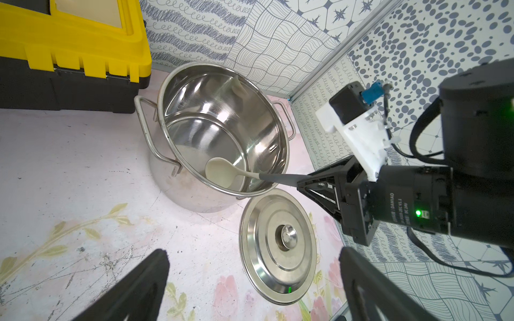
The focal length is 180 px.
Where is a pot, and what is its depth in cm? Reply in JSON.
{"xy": [216, 117], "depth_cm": 50.5}
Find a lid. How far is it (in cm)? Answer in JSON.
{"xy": [277, 241], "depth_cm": 46.6}
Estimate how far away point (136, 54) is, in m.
0.28
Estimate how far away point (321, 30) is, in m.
0.59
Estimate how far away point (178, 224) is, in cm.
36.8
